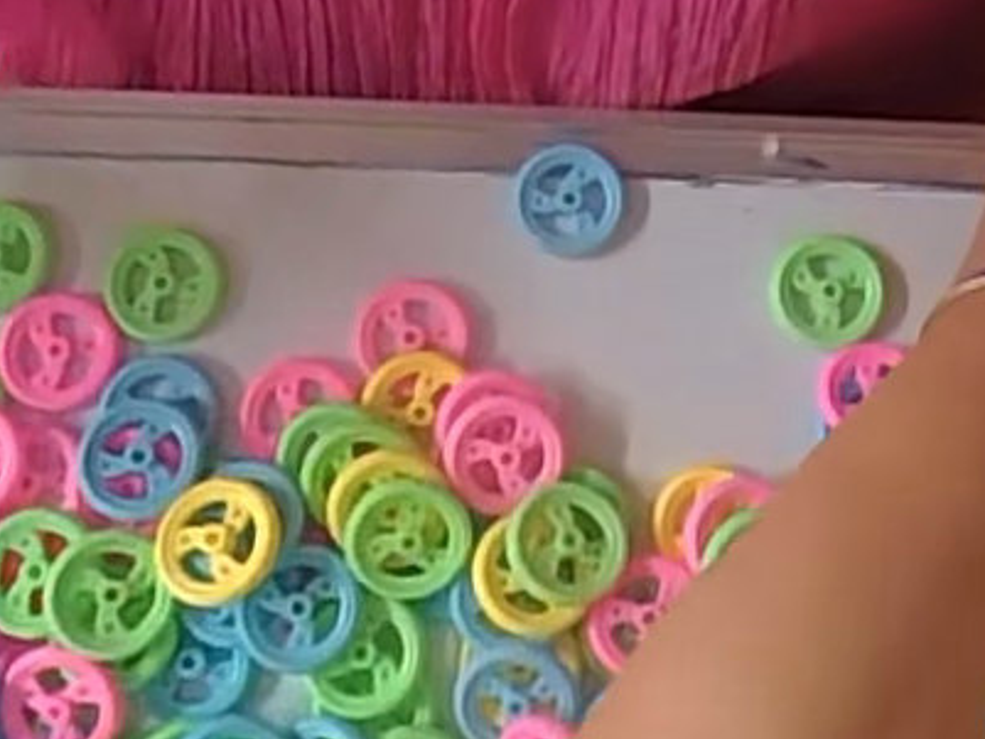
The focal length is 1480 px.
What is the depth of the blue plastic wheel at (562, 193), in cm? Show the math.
Endpoints: (569, 142), (569, 259)
True span: about 3.1 cm
Span in the image = 259 - 142 = 117 px
Depth = focal length * true span / span in the image = 1480 * 3.1 / 117 = 39.2 cm
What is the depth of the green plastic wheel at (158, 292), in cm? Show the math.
Endpoints: (103, 285), (227, 285)
True span: about 3.2 cm
Span in the image = 227 - 103 = 124 px
Depth = focal length * true span / span in the image = 1480 * 3.2 / 124 = 38.2 cm
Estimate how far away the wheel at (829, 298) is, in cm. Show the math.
Endpoints: (769, 291), (888, 291)
True span: about 3.1 cm
Span in the image = 888 - 769 = 119 px
Depth = focal length * true span / span in the image = 1480 * 3.1 / 119 = 38.6 cm
